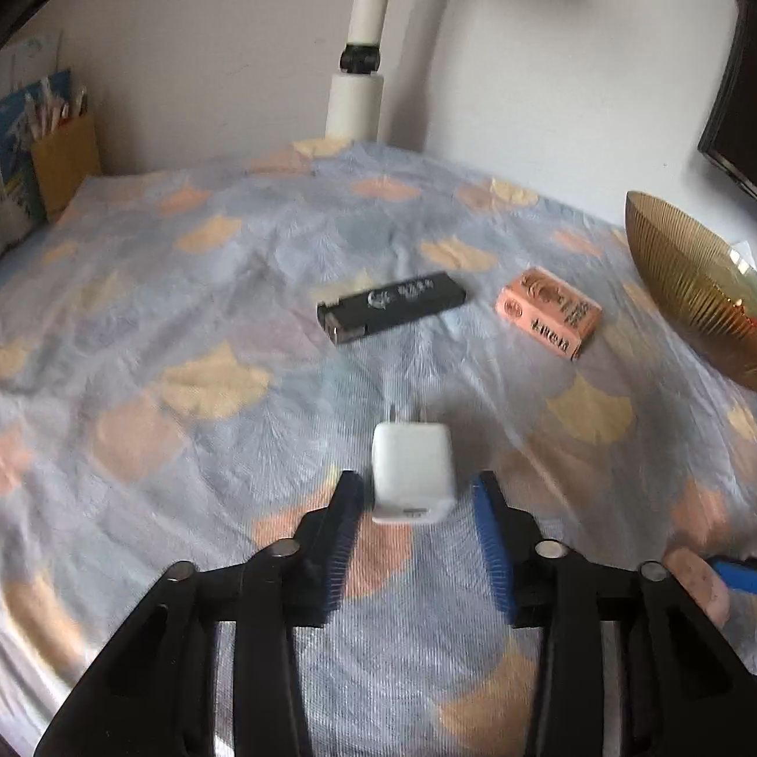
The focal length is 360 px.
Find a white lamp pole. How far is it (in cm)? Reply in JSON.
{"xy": [358, 88], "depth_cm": 21.3}
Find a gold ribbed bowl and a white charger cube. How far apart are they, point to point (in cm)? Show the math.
Gold ribbed bowl: pixel (710, 303), depth ~ 16.9 cm
White charger cube: pixel (412, 474), depth ~ 11.5 cm
Difference in the image plane ~ 21.2 cm
Depth difference = 16.9 - 11.5 = 5.4 cm
Total distance = sqrt(difference in the image plane**2 + depth difference**2) = sqrt(21.2**2 + 5.4**2) = 21.9 cm
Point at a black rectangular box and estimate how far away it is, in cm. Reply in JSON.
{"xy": [391, 305], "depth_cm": 17.9}
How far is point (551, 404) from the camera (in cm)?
17.0
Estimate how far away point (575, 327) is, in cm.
18.2
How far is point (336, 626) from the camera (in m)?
0.097
